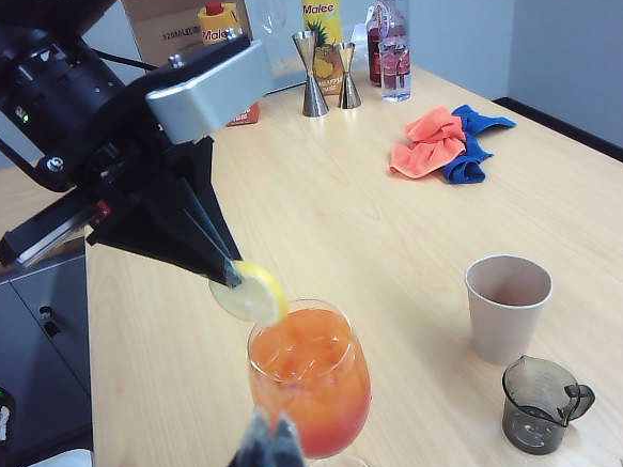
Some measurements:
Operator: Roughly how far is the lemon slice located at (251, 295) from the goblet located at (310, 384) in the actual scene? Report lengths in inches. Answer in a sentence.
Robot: Going straight from the lemon slice located at (251, 295) to the goblet located at (310, 384) covers 2.5 in.
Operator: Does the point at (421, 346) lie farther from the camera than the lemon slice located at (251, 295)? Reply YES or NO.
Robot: YES
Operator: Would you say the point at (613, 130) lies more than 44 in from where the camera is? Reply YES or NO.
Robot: YES
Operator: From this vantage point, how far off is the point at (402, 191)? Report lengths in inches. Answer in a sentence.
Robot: In this image, the depth of the point at (402, 191) is roughly 30.1 in.
